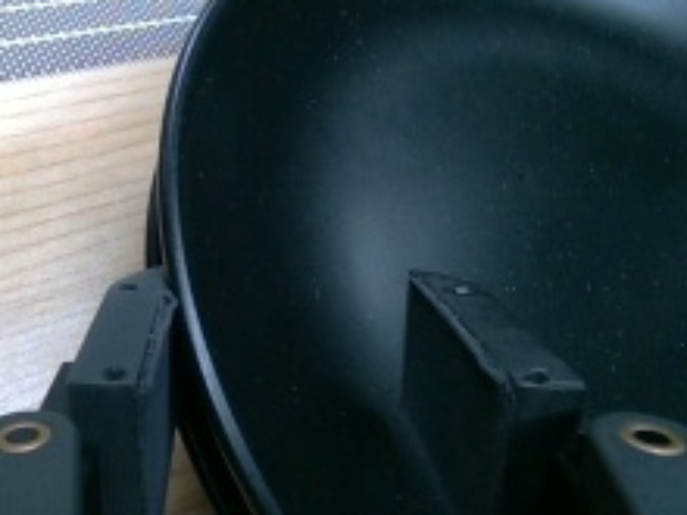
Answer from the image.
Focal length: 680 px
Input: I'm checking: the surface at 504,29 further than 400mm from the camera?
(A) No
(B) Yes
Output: A
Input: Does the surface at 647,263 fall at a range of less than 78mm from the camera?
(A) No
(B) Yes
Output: A
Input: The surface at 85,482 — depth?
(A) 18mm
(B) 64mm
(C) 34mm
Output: B
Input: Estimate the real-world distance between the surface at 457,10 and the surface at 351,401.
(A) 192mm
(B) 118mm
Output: B
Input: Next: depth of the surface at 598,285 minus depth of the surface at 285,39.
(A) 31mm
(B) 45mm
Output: A
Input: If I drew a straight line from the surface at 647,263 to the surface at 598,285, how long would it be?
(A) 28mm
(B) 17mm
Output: B
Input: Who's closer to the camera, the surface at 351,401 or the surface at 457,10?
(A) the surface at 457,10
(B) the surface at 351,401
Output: B
